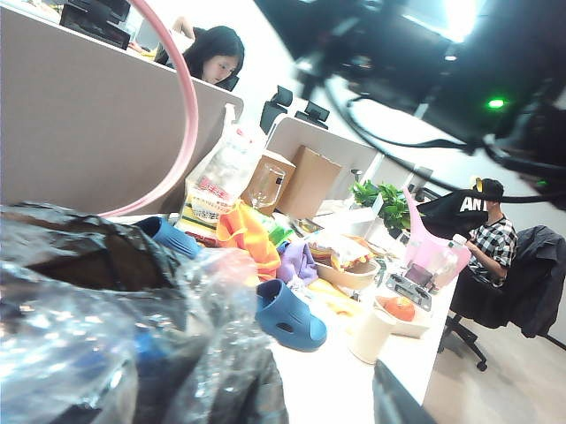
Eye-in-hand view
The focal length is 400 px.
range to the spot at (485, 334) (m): 3.705
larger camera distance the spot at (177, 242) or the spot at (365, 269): spot at (365, 269)
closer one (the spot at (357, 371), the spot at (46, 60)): spot at (46, 60)
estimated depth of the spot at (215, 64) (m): 1.832
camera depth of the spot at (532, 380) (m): 3.243
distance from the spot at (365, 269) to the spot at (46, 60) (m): 0.786
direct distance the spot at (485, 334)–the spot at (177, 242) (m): 3.720
